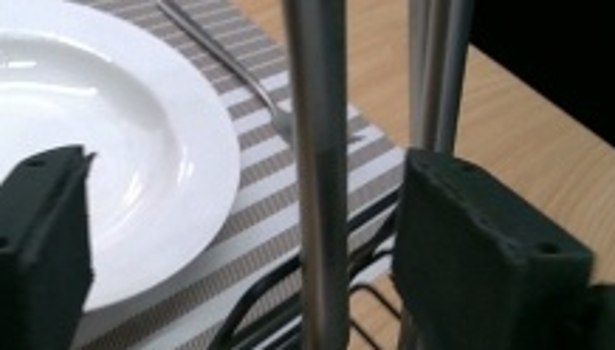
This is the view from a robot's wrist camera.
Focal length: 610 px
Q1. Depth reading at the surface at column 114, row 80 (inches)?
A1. About 13.0 inches

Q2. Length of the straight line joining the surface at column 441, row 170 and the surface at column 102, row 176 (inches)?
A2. About 9.2 inches

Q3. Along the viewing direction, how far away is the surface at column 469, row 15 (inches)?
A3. About 5.2 inches

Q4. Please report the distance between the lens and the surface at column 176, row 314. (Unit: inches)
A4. About 10.7 inches

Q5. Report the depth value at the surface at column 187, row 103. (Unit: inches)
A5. About 12.8 inches

